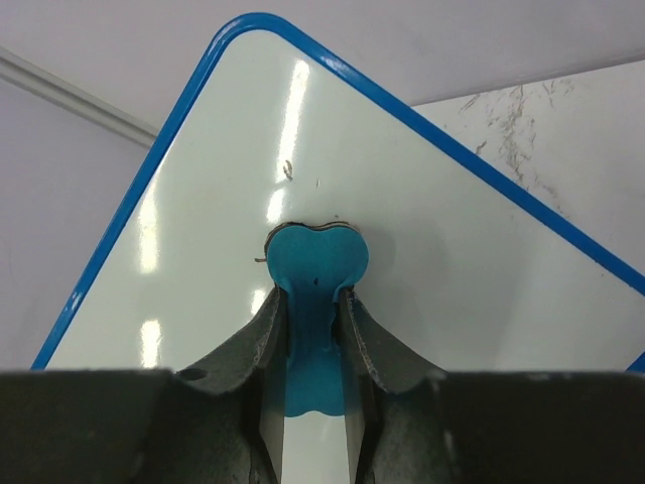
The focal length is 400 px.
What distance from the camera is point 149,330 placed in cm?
16.9

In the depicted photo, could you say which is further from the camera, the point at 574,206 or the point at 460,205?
the point at 574,206

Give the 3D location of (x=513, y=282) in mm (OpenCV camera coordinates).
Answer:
(84, 17, 170)

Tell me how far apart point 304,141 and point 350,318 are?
0.074 meters

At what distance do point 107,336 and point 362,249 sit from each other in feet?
0.380

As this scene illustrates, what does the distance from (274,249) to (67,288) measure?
571mm

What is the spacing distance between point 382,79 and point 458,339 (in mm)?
219

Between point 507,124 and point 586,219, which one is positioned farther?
point 507,124

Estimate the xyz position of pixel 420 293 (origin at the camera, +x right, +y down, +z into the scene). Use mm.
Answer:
(44, 22, 171)

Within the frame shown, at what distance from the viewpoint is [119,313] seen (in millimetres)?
166

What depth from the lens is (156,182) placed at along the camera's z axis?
0.508 feet

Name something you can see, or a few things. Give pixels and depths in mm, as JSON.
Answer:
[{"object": "eraser", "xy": [315, 259], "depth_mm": 137}]

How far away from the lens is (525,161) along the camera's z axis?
0.241 metres

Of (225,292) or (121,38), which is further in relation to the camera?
(121,38)

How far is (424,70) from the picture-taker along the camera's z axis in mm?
285

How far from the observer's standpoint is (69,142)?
560 millimetres

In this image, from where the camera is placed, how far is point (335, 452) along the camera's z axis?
0.186 meters

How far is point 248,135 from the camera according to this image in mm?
152
